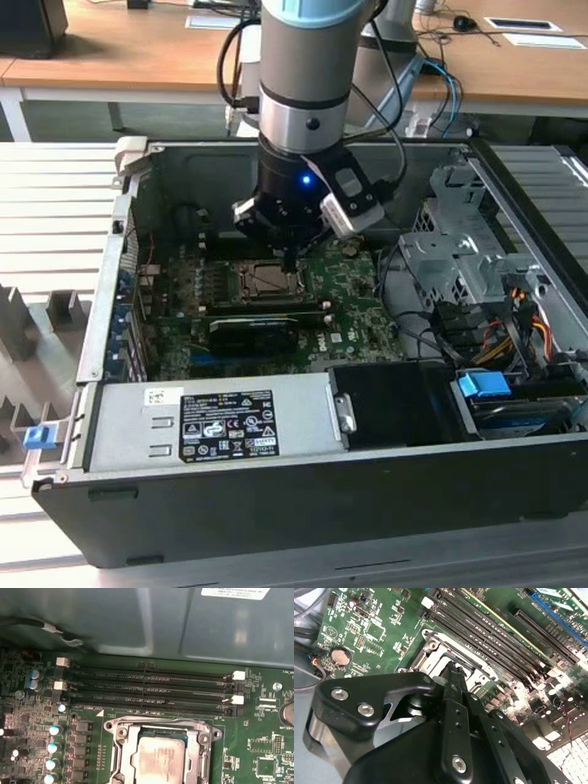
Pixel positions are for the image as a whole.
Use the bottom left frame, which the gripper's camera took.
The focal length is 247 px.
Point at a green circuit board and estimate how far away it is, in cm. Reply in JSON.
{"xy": [266, 767], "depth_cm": 21.5}
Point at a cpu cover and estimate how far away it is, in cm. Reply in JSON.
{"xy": [202, 758], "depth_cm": 20.8}
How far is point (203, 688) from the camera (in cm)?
21.4
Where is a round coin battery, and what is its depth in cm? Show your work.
Position in the image: (291, 712)
Opposite edges: (293, 700), (293, 725)
Size in the image = 725 - 700 = 25 px
Physical size ≈ 2.2 cm
Depth = focal length × physical size / size in the image = 247 × 2.2 / 25 = 21.7 cm
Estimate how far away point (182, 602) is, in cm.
12.7
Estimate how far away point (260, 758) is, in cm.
21.5
